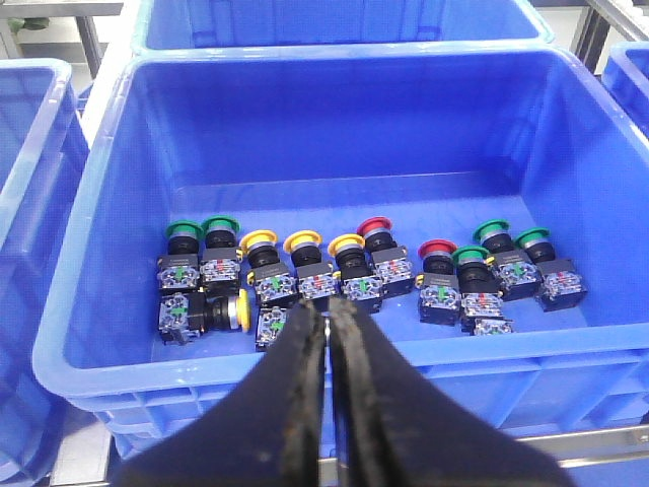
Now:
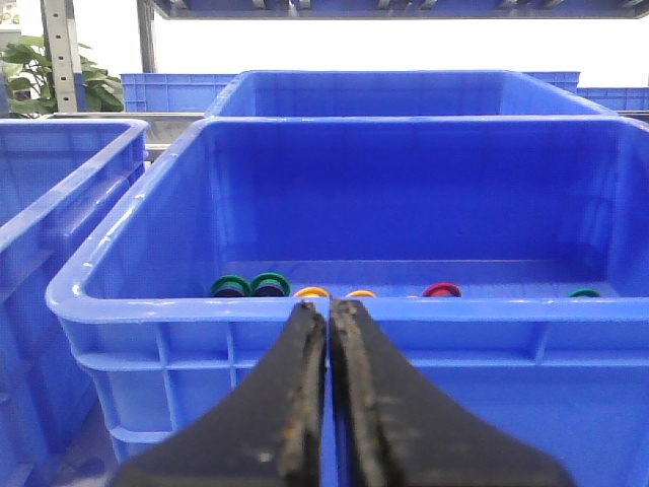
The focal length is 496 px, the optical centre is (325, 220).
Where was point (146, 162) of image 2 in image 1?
[78, 112]
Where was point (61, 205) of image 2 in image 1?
[12, 222]
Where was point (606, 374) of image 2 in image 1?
[481, 376]
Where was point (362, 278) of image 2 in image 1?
[305, 201]
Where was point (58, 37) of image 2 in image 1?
out of view
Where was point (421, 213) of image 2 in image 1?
[360, 139]
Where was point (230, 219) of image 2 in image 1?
[173, 151]
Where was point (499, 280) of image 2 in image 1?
[428, 197]
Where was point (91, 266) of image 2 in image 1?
[65, 324]
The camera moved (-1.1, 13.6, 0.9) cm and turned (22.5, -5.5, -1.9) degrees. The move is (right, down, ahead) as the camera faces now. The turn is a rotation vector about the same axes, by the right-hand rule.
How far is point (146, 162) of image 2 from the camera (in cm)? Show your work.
Match in image 1: (78, 112)
Lens distortion: small
Without the rotation = (78, 112) rotated by (-22.5, 5.5, 1.9) degrees = (138, 303)
Parallax in y = 303 - 162 = 141 px
Pixels from centre = 303 - 220 = 83 px
Depth = (focal length × move down - pixels from centre × move ahead) / parallax = (496 × 13.6 - 83 × 0.9) / 141 = (6745.6 - 74.7) / 141 = 6670.9 / 141 = 47.3 cm
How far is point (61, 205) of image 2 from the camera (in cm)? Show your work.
Match in image 1: (12, 222)
Lens distortion: small
Without the rotation = (12, 222) rotated by (-22.5, 5.5, 1.9) degrees = (51, 411)
Parallax in y = 411 - 205 = 206 px
Pixels from centre = 411 - 220 = 191 px
Depth = (focal length × move down - pixels from centre × move ahead) / parallax = (496 × 13.6 - 191 × 0.9) / 206 = (6745.6 - 171.9) / 206 = 6573.7 / 206 = 31.9 cm
